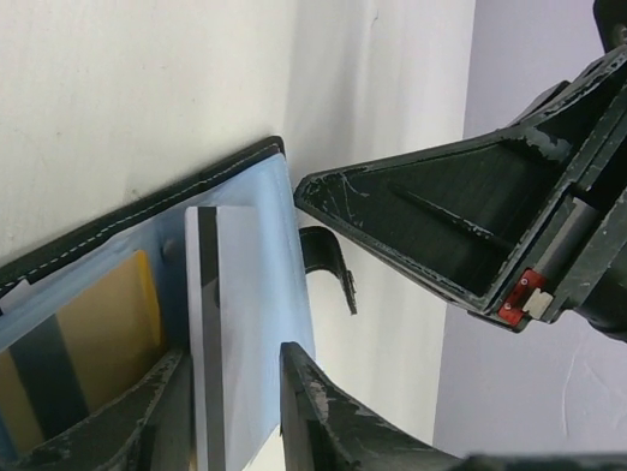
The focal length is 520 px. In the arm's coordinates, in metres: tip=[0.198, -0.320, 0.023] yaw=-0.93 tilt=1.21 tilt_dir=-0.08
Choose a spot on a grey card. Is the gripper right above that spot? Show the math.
Grey card: pixel (236, 349)
Spot straight below the gripper: (215, 352)
Offset right in the picture: about 0.014 m
Offset up in the picture: about -0.002 m
Picture right, in the arm's axes = (cos(yaw), sin(yaw)) = (cos(-0.93), sin(-0.93)) = (0.598, -0.802)
Picture up, in the arm's axes = (-sin(yaw), cos(yaw)) = (0.802, 0.598)
Move = offset right * picture right + offset up * picture up = 0.014 * (0.598, -0.802) + (-0.002) * (0.802, 0.598) = (0.007, -0.012) m
Goal = tip + move = (0.198, -0.320) + (0.007, -0.012) = (0.205, -0.332) m
Length of the move = sqrt(0.007^2 + (-0.012)^2) = 0.014 m
Lined up (within 0.02 m)? 0.014 < 0.02, so yes
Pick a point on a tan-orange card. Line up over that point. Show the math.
Tan-orange card: pixel (97, 343)
Spot straight below the gripper: (215, 352)
Offset right in the picture: about -0.043 m
Offset up in the picture: about 0.011 m
Picture right, in the arm's axes = (cos(yaw), sin(yaw)) = (cos(-0.93), sin(-0.93)) = (0.598, -0.802)
Picture up, in the arm's axes = (-sin(yaw), cos(yaw)) = (0.802, 0.598)
Move = offset right * picture right + offset up * picture up = -0.043 * (0.598, -0.802) + 0.011 * (0.802, 0.598) = (-0.017, 0.041) m
Goal = tip + move = (0.198, -0.320) + (-0.017, 0.041) = (0.181, -0.279) m
Length of the move = sqrt((-0.017)^2 + 0.041^2) = 0.044 m
Lined up already (within 0.02 m)? 0.044 >= 0.02, so no
